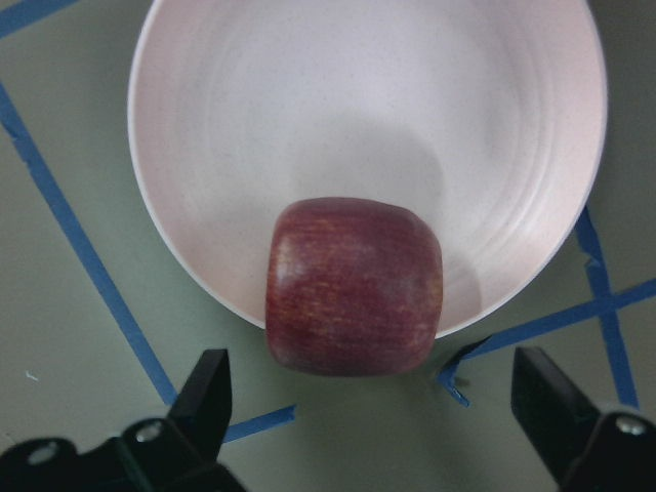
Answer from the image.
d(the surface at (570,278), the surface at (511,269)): 5 centimetres.
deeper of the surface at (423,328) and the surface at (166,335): The surface at (166,335).
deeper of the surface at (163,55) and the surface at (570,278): The surface at (570,278).
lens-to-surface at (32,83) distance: 22 centimetres.
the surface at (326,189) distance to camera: 22 centimetres.
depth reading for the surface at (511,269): 22 centimetres.
